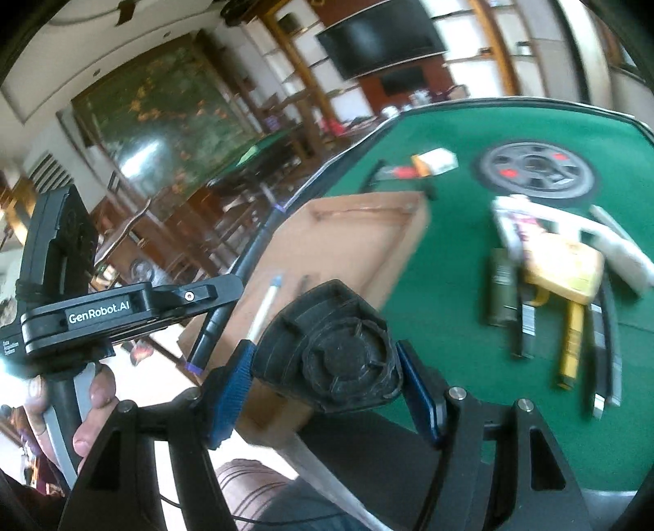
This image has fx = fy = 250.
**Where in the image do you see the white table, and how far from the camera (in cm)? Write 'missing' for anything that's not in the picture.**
missing

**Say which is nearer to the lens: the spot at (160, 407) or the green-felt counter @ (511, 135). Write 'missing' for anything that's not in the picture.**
spot at (160, 407)

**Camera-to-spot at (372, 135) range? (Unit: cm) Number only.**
60.2

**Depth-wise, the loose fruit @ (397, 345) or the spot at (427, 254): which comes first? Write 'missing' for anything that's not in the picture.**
missing

